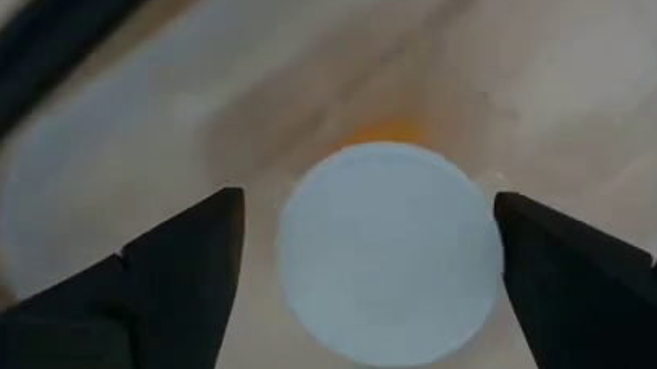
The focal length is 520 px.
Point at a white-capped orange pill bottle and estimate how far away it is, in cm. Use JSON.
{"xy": [388, 252], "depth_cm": 9.8}
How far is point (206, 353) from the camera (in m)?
0.084
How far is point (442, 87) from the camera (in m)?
0.165
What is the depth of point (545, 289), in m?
0.087
